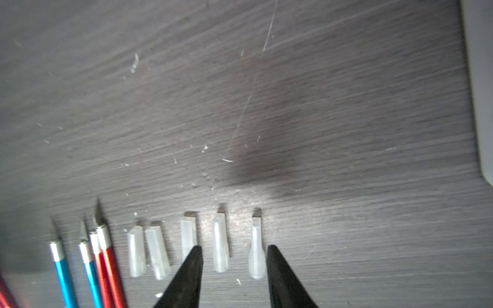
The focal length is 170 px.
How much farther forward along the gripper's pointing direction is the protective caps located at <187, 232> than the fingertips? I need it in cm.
3.5 cm

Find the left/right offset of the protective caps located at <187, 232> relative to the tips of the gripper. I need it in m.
0.042 m left

